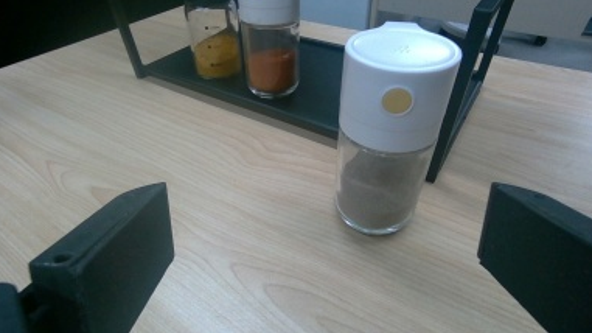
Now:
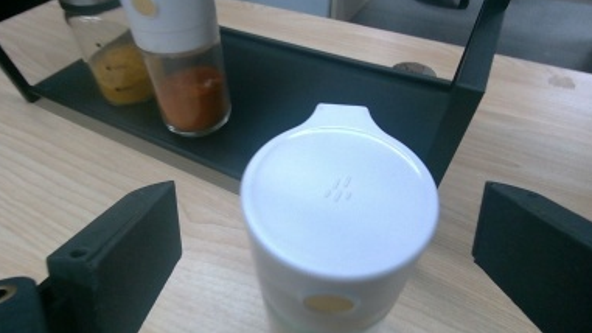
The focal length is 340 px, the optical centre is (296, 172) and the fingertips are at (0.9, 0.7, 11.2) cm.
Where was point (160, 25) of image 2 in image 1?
[264, 3]
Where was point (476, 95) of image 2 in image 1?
[489, 16]
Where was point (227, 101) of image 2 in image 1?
[297, 75]
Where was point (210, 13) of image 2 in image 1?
out of view
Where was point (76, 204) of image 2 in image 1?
[180, 138]
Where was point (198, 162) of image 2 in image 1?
[271, 117]
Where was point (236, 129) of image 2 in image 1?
[301, 96]
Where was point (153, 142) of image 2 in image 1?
[235, 103]
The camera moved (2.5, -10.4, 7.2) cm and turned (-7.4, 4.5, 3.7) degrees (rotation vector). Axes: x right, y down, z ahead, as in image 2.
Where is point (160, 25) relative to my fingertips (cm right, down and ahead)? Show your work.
Same point in image 1: (264, 3)
Lens distortion: small
Without the rotation = (264, 3) rotated by (7.4, -4.5, -3.7) degrees = (220, -55)
Shift in y = -55 - 25 = -80 px
Pixels from centre = -55 - 172 = -227 px
Depth = (focal length · move down - pixels from centre · move ahead) / shift = (340 · (-10.4) - (-227) · 7.2) / (-80) = (-3536 - (-1634.4)) / (-80) = -1901.6 / (-80) = 23.8 cm
Right of the camera ≈ -9.6 cm
Down from the camera ≈ -10.5 cm
Offset = (right, down, depth) - fingertips = (-9.6, -10.5, 23.8) - (0.9, 0.7, 11.2) = (-10.5, -11.2, 12.6) cm
If I closed now, would that point be between the fingertips? no
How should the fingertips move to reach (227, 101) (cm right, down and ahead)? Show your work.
Same point in image 1: (297, 75)
Lens distortion: small
Without the rotation = (297, 75) rotated by (7.4, -4.5, -3.7) degrees = (262, 26)
Shift in y = 26 - 101 = -75 px
Pixels from centre = 26 - 172 = -146 px
Depth = (focal length · move down - pixels from centre · move ahead) / shift = (340 · (-10.4) - (-146) · 7.2) / (-75) = (-3536 - (-1051.2)) / (-75) = -2484.8 / (-75) = 33.1 cm
Right of the camera = (x - centre x) · depth / focal length = (227 - 296) · 33.1 / 340 = -6.7 cm
Down from the camera = (y - centre y) · depth / focal length = (101 - 172) · 33.1 / 340 = -6.9 cm
Offset = (right, down, depth) - fingertips = (-6.7, -6.9, 33.1) - (0.9, 0.7, 11.2) = (-7.6, -7.6, 21.9) cm
If I closed now, would that point be between the fingertips? no
